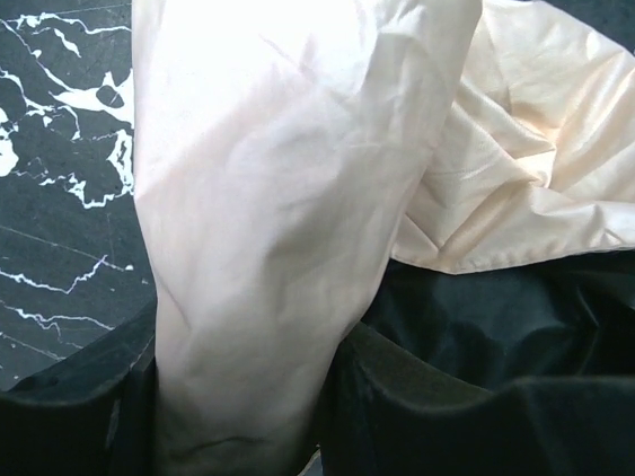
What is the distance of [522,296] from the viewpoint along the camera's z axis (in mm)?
145

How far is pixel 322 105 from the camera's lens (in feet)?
0.235

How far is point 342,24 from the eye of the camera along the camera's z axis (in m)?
0.072

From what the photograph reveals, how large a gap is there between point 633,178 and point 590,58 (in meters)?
0.032

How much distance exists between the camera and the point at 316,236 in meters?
0.074

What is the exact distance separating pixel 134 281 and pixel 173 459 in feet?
0.303

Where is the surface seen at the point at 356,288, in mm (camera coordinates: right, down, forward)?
(6, 8, 81)

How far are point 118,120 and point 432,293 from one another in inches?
4.47

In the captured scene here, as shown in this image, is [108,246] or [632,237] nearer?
[632,237]

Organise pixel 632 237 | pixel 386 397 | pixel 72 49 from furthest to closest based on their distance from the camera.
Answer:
1. pixel 72 49
2. pixel 632 237
3. pixel 386 397

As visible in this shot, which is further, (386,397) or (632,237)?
(632,237)

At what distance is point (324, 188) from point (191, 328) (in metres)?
0.030

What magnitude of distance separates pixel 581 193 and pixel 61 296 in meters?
0.165

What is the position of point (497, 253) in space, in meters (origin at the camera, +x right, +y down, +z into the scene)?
(0.048, 0.004, 0.138)

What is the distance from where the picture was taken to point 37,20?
0.494ft

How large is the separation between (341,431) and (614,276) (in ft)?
0.311

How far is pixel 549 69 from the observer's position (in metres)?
0.132

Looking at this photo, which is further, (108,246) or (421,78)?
(108,246)

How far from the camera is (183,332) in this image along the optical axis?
0.254ft

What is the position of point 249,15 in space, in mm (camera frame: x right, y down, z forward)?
(-10, -34, 73)

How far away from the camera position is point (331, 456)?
3.89 inches

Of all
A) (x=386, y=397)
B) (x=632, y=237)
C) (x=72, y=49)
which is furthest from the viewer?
(x=72, y=49)

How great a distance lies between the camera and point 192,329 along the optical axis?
0.076m
